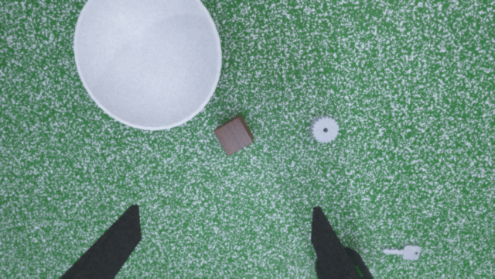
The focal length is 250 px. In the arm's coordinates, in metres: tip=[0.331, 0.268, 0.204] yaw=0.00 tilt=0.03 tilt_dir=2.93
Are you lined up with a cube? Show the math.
Cube: pixel (233, 135)
Going straight down, the gripper lands at: (244, 141)
Offset right in the picture ≈ -0.012 m
Offset up in the picture ≈ 0.007 m
Picture right, in the arm's axes = (cos(yaw), sin(yaw)) = (cos(0.00), sin(0.00)) = (1.000, 0.000)
Picture up, in the arm's axes = (-sin(yaw), cos(yaw)) = (0.000, 1.000)
Move = offset right × picture right + offset up × picture up = -0.012 × (1.000, 0.000) + 0.007 × (0.000, 1.000) = (-0.012, 0.007) m
Goal = tip + move = (0.331, 0.268) + (-0.012, 0.007) = (0.319, 0.275) m
Length of the move = √((-0.012)² + 0.007²) = 0.014 m
Lined up (within 0.02 m)? 0.014 < 0.02, so yes
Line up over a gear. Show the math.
Gear: pixel (328, 130)
Going straight down, the gripper lands at: (244, 141)
Offset right in the picture ≈ 0.098 m
Offset up in the picture ≈ 0.011 m
Picture right, in the arm's axes = (cos(yaw), sin(yaw)) = (cos(0.00), sin(0.00)) = (1.000, 0.000)
Picture up, in the arm's axes = (-sin(yaw), cos(yaw)) = (0.000, 1.000)
Move = offset right × picture right + offset up × picture up = 0.098 × (1.000, 0.000) + 0.011 × (0.000, 1.000) = (0.098, 0.011) m
Goal = tip + move = (0.331, 0.268) + (0.098, 0.011) = (0.429, 0.279) m
Length of the move = √(0.098² + 0.011²) = 0.099 m
Lined up before moving (within 0.02 m)? 0.099 ≥ 0.02, so no
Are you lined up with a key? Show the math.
Key: pixel (405, 251)
Going straight down, the gripper lands at: (244, 141)
Offset right in the picture ≈ 0.218 m
Offset up in the picture ≈ -0.155 m
Picture right, in the arm's axes = (cos(yaw), sin(yaw)) = (cos(0.00), sin(0.00)) = (1.000, 0.000)
Picture up, in the arm's axes = (-sin(yaw), cos(yaw)) = (0.000, 1.000)
Move = offset right × picture right + offset up × picture up = 0.218 × (1.000, 0.000) + (-0.155) × (0.000, 1.000) = (0.218, -0.155) m
Goal = tip + move = (0.331, 0.268) + (0.218, -0.155) = (0.549, 0.113) m
Length of the move = √(0.218² + (-0.155)²) = 0.267 m
Lined up (within 0.02 m)? 0.267 ≥ 0.02, so no
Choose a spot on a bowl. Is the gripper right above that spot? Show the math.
Bowl: pixel (148, 59)
Going straight down, the gripper lands at: (244, 141)
Offset right in the picture ≈ -0.117 m
Offset up in the picture ≈ 0.091 m
Picture right, in the arm's axes = (cos(yaw), sin(yaw)) = (cos(0.00), sin(0.00)) = (1.000, 0.000)
Picture up, in the arm's axes = (-sin(yaw), cos(yaw)) = (0.000, 1.000)
Move = offset right × picture right + offset up × picture up = -0.117 × (1.000, 0.000) + 0.091 × (0.000, 1.000) = (-0.117, 0.091) m
Goal = tip + move = (0.331, 0.268) + (-0.117, 0.091) = (0.214, 0.359) m
Length of the move = √((-0.117)² + 0.091²) = 0.148 m
Lined up (within 0.02 m)? 0.148 ≥ 0.02, so no
